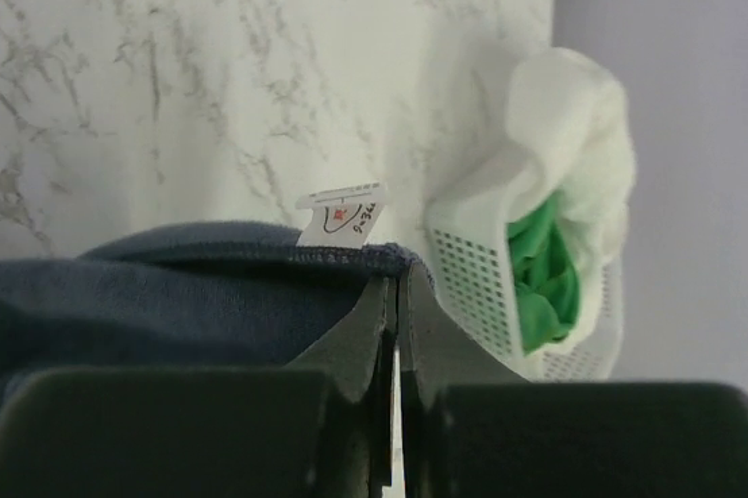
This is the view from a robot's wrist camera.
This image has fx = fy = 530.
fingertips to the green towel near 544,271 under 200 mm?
No.
